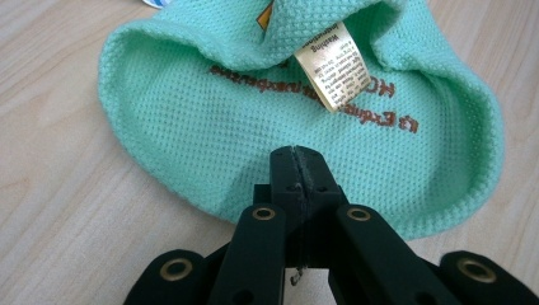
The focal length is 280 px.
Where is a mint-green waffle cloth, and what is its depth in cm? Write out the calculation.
Location: (209, 97)
Edge pixels: (109, 119), (501, 119)
Apparent span = 501 - 109 = 392 px
Actual span ~ 16.4 cm
Depth = focal length * actual span / apparent span = 280 * 16.4 / 392 = 11.7 cm
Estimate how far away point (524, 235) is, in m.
0.121
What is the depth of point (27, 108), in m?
0.113
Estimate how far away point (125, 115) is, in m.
0.111
